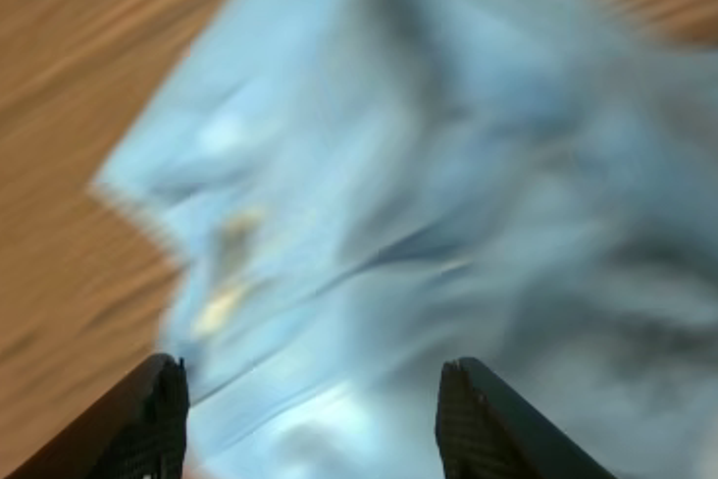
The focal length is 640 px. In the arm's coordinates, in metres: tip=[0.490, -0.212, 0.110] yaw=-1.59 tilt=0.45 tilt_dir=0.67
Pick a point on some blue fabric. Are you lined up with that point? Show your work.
Blue fabric: at (440, 175)
Where the gripper would land: (418, 237)
Error right in the picture ≈ 0.007 m
Error up in the picture ≈ 0.020 m
Picture right, in the arm's axes = (cos(yaw), sin(yaw)) = (cos(-1.59), sin(-1.59)) = (-0.019, -1.000)
Picture up, in the arm's axes = (-sin(yaw), cos(yaw)) = (1.000, -0.019)
Move = error right × picture right + error up × picture up = 0.007 × (-0.019, -1.000) + 0.020 × (1.000, -0.019) = (0.020, -0.007) m
Target = tip + move = (0.490, -0.212) + (0.020, -0.007) = (0.510, -0.219) m
Distance to move = √(0.020² + (-0.007)²) = 0.021 m
Lined up (within 0.02 m)? 0.021 ≥ 0.02, so no
